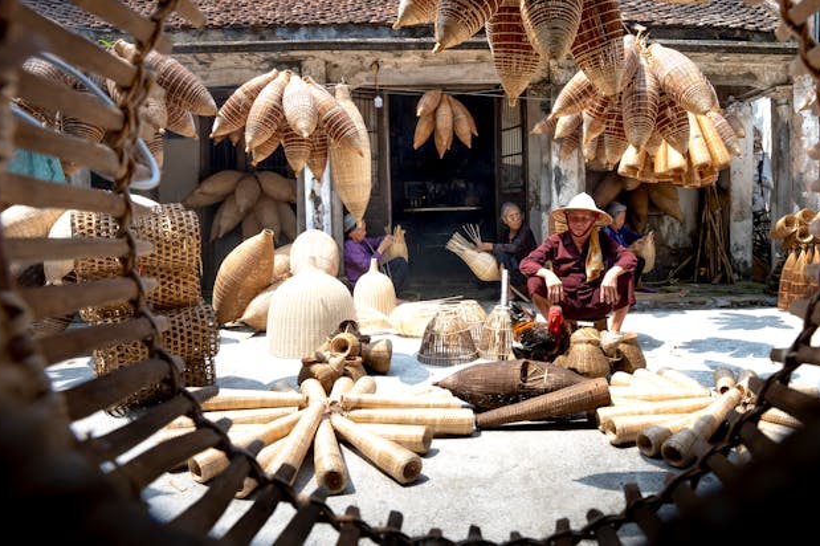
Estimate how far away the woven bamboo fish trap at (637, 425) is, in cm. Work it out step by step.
Endpoints: (606, 422), (690, 415)
Physical size ≈ 38.1 cm
Size in pixels = √((690 - 606)² + (422 - 415)²) = 84 px
Focal length ≈ 590 px
Depth = focal length · physical size / size in pixels = 590 · 38.1 / 84 = 267.6 cm
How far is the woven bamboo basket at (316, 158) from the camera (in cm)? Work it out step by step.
Endpoints: (323, 130), (313, 177)
Physical size ≈ 34.1 cm
Size in pixels = √((323 - 313)² + (177 - 130)²) = 48 px
Depth = focal length · physical size / size in pixels = 590 · 34.1 / 48 = 419.1 cm
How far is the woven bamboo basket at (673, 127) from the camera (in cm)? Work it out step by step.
Endpoints: (662, 92), (685, 153)
Physical size ≈ 36.2 cm
Size in pixels = √((685 - 662)² + (153 - 92)²) = 65 px
Depth = focal length · physical size / size in pixels = 590 · 36.2 / 65 = 328.6 cm
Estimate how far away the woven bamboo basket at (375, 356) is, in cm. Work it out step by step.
Endpoints: (380, 338), (380, 374)
Physical size ≈ 24.7 cm
Size in pixels = 374 - 338 = 36 px
Depth = focal length · physical size / size in pixels = 590 · 24.7 / 36 = 404.8 cm
